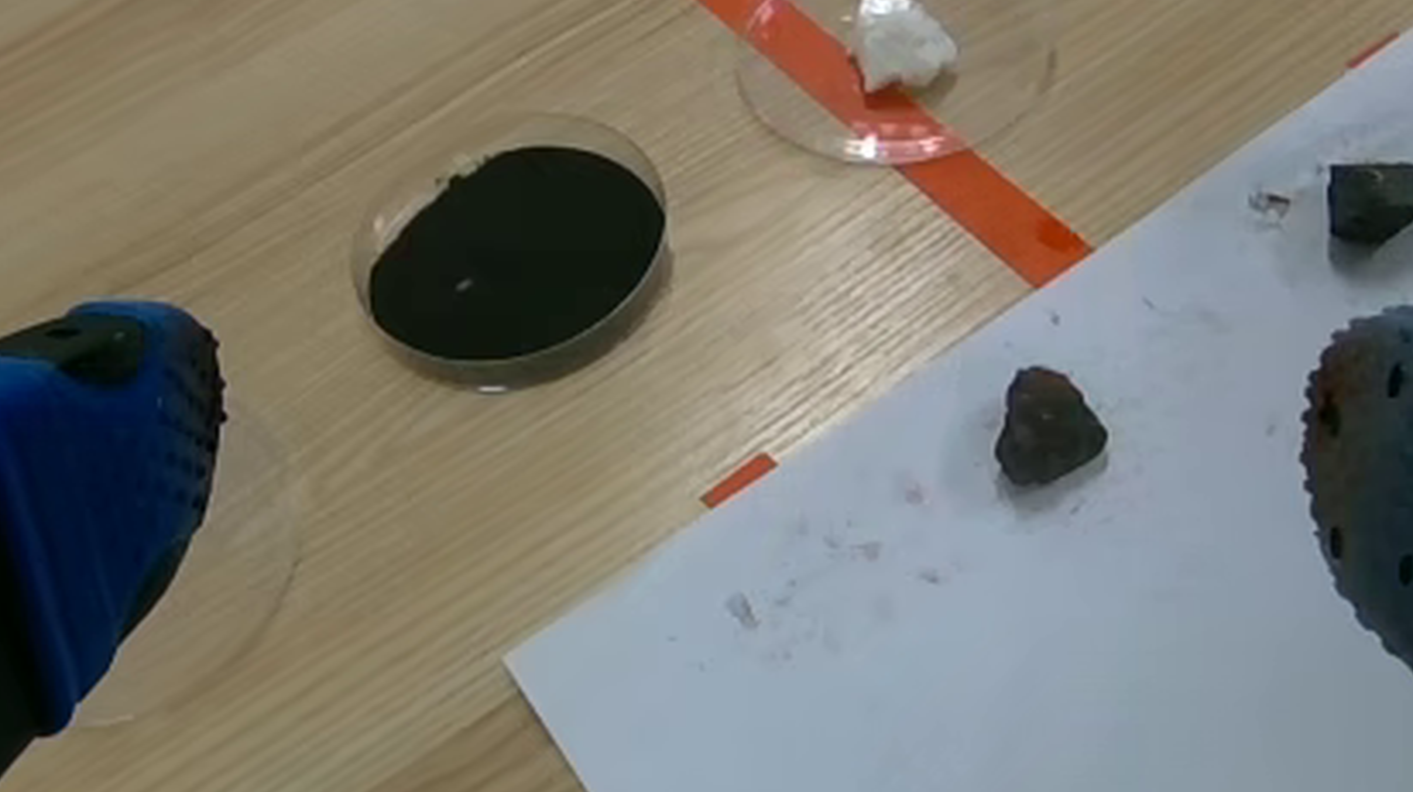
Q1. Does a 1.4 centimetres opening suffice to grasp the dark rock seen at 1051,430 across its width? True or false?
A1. False.

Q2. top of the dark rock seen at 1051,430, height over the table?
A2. Its top is 1.8 centimetres up.

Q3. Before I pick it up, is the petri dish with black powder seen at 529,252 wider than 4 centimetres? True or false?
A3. True.

